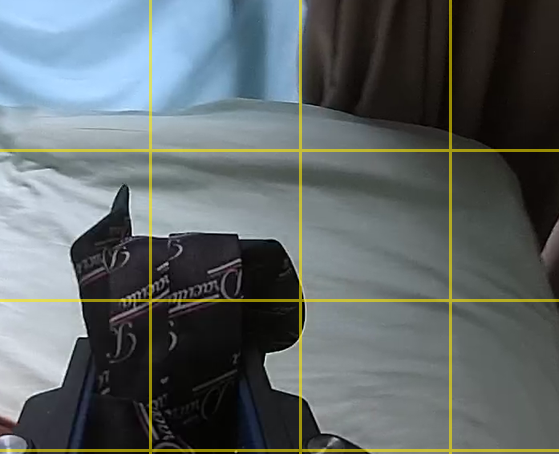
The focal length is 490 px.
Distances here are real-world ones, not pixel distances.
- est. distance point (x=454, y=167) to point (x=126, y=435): 25 inches
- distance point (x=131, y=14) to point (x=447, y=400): 34 inches
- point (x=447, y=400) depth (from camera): 18 inches
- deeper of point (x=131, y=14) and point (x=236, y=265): Point (x=131, y=14)
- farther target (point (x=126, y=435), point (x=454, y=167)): Point (x=454, y=167)
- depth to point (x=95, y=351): 4 inches
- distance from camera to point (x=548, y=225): 33 inches
